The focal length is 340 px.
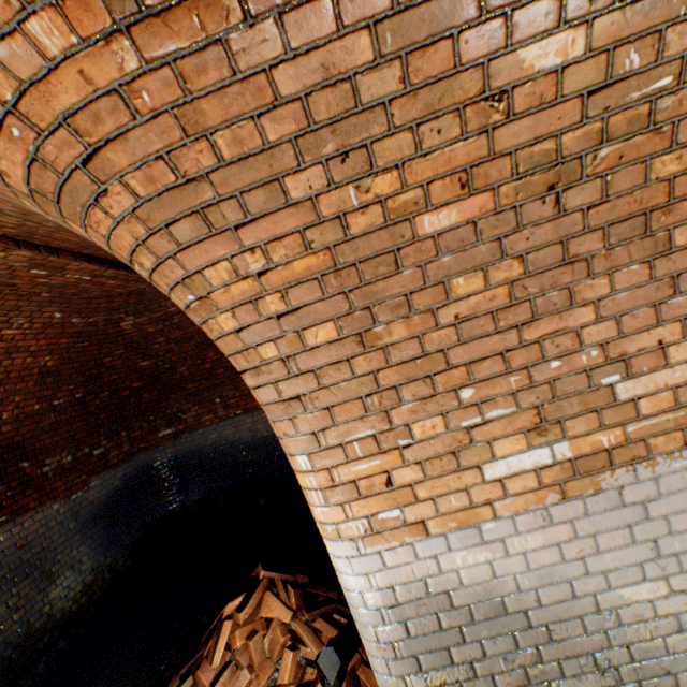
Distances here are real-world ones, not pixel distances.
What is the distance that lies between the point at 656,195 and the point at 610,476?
3.80 feet

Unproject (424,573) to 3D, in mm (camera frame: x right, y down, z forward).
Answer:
(382, 1084, 1617)

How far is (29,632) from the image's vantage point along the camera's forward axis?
4.22 m

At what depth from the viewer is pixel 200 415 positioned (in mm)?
6902

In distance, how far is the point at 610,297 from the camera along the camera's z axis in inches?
54.9

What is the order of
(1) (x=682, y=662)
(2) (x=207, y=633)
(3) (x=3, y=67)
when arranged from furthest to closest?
1. (2) (x=207, y=633)
2. (1) (x=682, y=662)
3. (3) (x=3, y=67)

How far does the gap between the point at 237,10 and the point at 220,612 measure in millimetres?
4346

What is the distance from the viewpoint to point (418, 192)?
1.23m

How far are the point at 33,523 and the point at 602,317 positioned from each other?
262 inches

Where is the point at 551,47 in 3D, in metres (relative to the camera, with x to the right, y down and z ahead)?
(0.63, -0.89, 1.04)

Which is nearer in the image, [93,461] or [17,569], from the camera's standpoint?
[17,569]

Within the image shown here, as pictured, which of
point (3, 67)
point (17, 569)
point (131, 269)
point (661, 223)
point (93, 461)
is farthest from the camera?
point (93, 461)

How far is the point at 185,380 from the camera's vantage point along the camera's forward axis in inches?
266

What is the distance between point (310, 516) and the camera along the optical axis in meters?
6.29

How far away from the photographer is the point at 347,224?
1.27 m

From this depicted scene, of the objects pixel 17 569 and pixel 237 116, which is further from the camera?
pixel 17 569

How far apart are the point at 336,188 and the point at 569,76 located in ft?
2.64

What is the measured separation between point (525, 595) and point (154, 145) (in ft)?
7.70

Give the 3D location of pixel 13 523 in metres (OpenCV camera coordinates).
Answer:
(-4.23, 2.30, 4.40)

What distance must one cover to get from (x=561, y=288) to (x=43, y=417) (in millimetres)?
6497

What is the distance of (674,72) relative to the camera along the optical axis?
111 cm

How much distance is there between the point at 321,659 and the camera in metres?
2.74

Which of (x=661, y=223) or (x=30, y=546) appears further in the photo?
(x=30, y=546)
